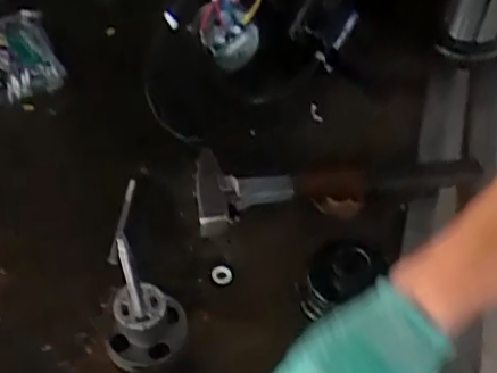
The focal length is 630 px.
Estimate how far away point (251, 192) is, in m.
0.744
